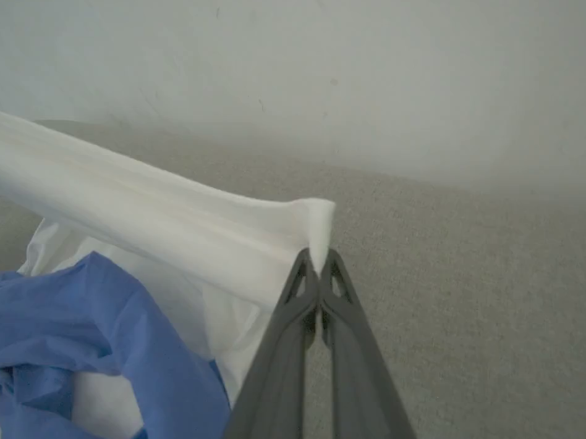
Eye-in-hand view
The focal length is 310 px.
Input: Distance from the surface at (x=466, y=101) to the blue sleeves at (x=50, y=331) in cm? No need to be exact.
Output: 46
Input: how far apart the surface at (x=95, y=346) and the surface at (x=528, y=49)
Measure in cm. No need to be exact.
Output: 47
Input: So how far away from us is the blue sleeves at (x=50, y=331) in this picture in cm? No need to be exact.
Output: 25
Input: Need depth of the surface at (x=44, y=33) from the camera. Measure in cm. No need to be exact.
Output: 52
